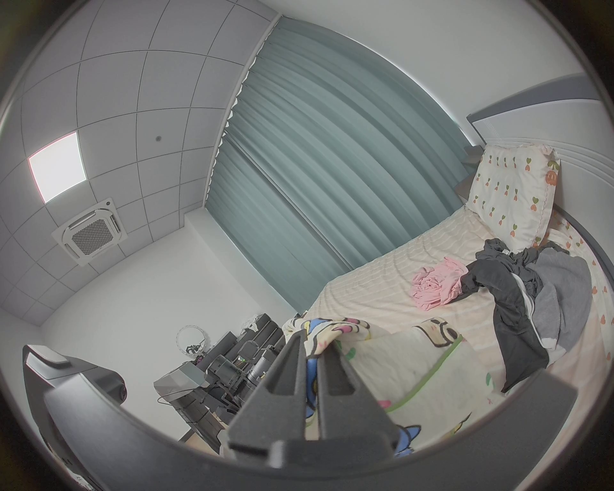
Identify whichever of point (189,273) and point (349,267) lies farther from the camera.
point (189,273)
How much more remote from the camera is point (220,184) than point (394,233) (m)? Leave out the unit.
0.98
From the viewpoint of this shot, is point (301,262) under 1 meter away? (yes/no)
No.
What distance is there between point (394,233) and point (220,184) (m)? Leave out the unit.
2.67
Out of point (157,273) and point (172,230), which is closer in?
point (157,273)
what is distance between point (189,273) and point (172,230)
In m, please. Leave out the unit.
1.00
